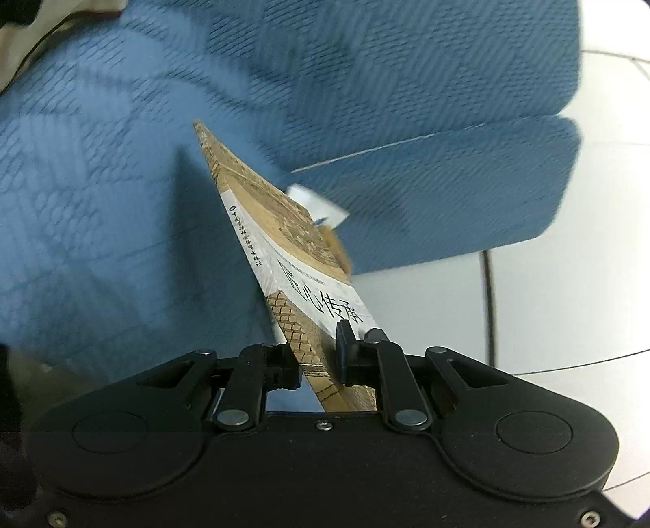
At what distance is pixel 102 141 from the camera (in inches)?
7.74

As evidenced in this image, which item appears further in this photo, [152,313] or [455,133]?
[455,133]

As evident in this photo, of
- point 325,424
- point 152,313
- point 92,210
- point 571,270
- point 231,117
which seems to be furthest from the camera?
point 571,270

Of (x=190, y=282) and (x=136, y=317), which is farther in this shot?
(x=190, y=282)

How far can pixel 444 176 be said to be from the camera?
0.435m

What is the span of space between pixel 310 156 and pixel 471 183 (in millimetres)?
263

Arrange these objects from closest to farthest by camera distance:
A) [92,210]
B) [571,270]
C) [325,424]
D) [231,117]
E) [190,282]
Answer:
[325,424] < [92,210] < [190,282] < [231,117] < [571,270]

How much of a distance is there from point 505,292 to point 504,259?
0.088 m

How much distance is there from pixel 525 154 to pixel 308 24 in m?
0.359

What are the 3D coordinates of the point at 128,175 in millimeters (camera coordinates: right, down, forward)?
(-173, -74, 226)

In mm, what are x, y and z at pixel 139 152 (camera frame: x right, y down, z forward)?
(-171, -98, 236)

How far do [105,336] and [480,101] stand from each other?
0.508 m

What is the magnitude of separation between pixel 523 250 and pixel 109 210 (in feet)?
2.800

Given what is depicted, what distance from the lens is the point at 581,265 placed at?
23.50 inches

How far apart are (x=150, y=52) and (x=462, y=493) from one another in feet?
1.256

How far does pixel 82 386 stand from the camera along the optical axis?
16.2 centimetres

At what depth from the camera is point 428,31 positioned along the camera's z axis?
27.4 cm

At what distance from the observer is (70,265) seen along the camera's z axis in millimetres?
172

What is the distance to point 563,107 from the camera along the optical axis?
318 millimetres

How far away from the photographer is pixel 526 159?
0.384 meters

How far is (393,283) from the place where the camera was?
31.66 inches

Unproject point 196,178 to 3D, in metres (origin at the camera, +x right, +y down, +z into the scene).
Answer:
(-0.137, -0.086, 0.303)

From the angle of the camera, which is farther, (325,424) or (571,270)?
(571,270)
